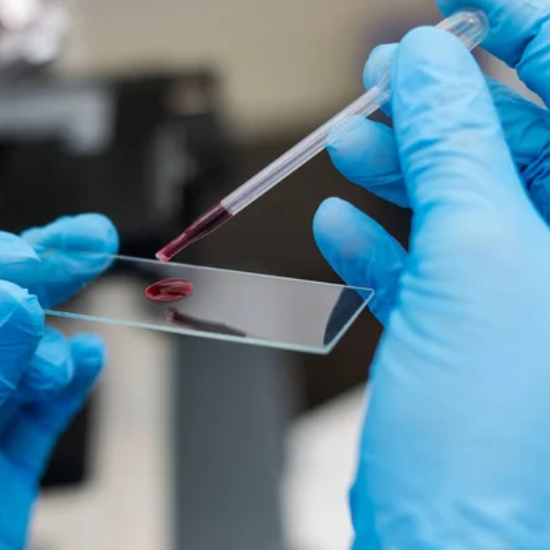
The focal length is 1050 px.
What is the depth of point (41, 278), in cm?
22.7
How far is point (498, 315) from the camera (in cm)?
18.4
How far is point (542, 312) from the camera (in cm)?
18.4
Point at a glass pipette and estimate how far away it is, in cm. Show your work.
Pixel: (315, 142)
Opposite edges: (158, 257), (486, 15)
Size in pixels = sqrt((486 - 158)^2 + (257 - 15)^2) = 408 px
Real size ≈ 8.3 cm
Distance = focal length * real size / size in pixels = 1050 * 8.3 / 408 = 21.4 cm
